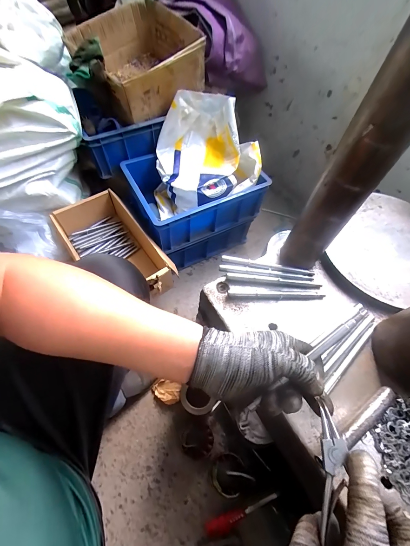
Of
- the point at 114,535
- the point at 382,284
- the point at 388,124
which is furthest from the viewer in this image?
the point at 114,535

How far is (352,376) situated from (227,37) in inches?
38.48

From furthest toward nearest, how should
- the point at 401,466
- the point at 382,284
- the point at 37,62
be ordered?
1. the point at 37,62
2. the point at 382,284
3. the point at 401,466

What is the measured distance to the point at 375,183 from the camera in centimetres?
30.4

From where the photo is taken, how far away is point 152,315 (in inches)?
11.62

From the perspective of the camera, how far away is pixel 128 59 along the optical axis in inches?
33.43

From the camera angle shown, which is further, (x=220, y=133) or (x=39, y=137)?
(x=220, y=133)

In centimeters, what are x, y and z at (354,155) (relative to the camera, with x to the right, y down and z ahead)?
(16.1, -12.7, 27.9)

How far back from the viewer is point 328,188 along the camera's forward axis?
0.329m

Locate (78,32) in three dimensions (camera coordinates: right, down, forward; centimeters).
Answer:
(-35.2, -66.8, 72.0)

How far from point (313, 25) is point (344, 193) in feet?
2.772

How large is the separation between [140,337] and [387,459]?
1.124ft

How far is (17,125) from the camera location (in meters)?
0.628

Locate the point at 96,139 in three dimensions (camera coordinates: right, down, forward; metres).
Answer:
(-0.304, -0.375, 0.727)

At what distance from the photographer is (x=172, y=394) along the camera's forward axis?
29.09 inches

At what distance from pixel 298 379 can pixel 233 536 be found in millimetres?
593

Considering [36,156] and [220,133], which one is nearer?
[36,156]

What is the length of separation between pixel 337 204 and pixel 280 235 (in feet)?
0.540

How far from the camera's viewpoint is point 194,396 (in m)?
0.627

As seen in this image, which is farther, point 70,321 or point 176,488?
point 176,488

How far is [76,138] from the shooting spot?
0.695 meters

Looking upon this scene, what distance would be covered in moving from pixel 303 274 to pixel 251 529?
60.8 centimetres

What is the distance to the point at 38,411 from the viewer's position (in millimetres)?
365
